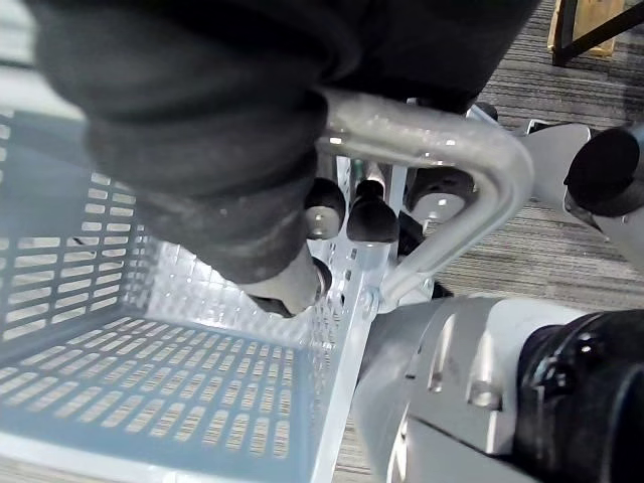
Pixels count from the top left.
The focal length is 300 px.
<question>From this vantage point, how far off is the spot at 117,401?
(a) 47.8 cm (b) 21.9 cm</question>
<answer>(b) 21.9 cm</answer>
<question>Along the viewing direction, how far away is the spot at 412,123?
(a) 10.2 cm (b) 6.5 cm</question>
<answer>(b) 6.5 cm</answer>
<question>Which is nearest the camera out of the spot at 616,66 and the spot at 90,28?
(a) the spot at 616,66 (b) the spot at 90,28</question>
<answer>(b) the spot at 90,28</answer>
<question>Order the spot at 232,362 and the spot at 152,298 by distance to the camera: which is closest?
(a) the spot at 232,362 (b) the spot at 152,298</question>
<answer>(a) the spot at 232,362</answer>
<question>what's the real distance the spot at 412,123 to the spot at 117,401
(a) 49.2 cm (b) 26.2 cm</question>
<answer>(b) 26.2 cm</answer>
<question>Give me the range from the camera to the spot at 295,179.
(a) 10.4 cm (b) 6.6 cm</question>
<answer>(b) 6.6 cm</answer>
